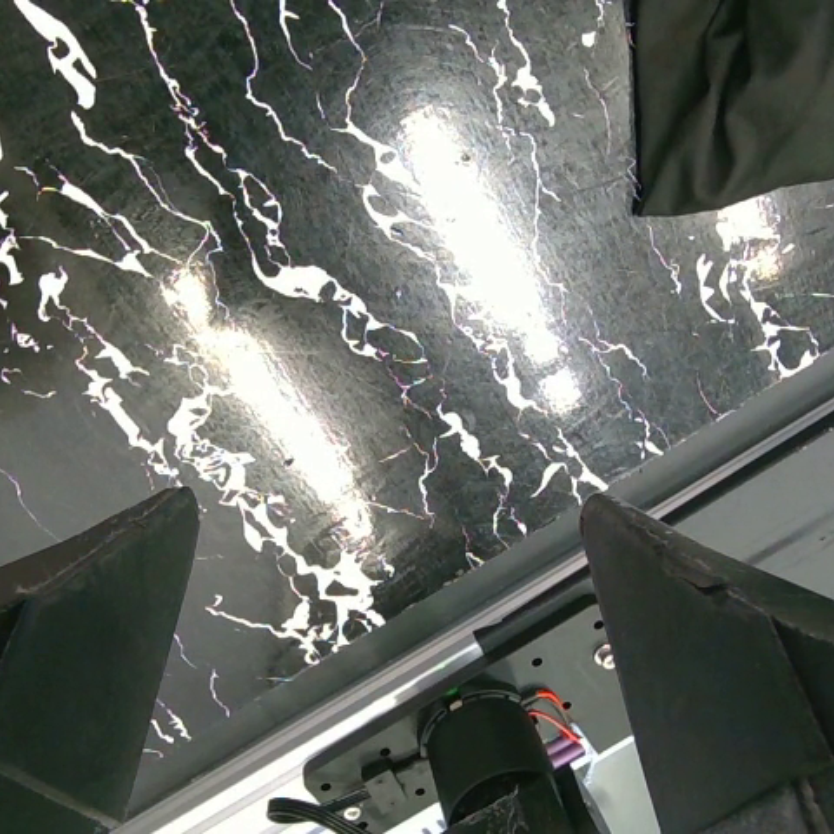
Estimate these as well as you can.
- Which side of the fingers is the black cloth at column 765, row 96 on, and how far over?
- Right by 156 mm
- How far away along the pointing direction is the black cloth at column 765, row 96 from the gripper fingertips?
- Approximately 208 mm
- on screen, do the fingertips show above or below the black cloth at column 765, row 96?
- Below
